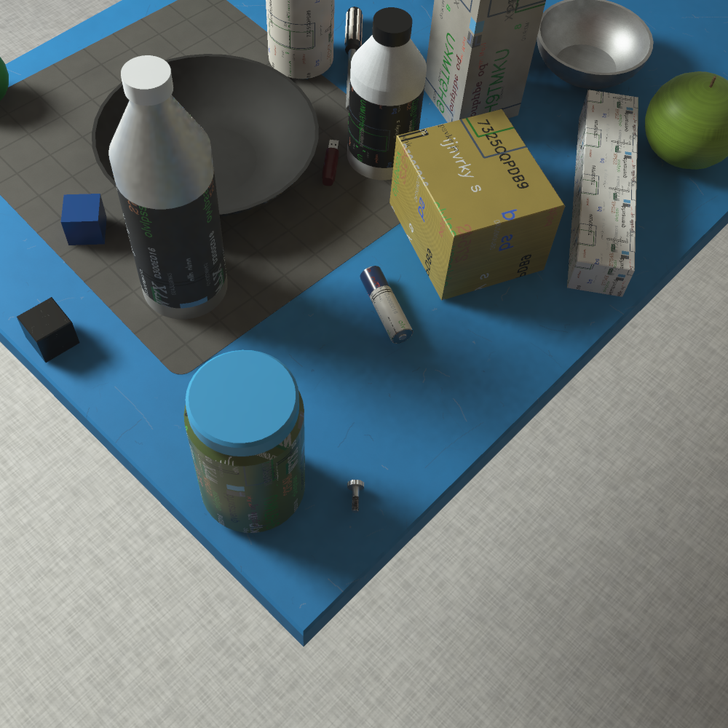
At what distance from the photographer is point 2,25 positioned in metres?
2.282

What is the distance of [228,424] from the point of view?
55.2 cm

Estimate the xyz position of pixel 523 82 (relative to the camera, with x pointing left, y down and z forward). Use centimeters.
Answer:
(-14.1, -24.9, 84.7)

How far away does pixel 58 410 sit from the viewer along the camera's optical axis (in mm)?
1740

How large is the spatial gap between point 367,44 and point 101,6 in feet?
5.992

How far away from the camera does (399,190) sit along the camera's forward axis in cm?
78.3

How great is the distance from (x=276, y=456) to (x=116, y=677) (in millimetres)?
1079

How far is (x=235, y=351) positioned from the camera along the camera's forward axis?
1.900ft

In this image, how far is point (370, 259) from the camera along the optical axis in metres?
0.785

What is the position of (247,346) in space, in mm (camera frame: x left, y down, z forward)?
(90, -14, 734)

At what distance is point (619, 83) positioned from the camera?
882 millimetres

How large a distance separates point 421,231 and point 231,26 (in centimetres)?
32.9

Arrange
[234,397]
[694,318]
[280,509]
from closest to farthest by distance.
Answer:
[234,397] < [280,509] < [694,318]

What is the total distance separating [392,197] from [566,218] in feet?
0.496

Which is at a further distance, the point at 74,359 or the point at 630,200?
the point at 630,200

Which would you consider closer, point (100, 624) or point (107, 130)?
point (107, 130)

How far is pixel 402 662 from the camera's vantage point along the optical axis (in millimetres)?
1527
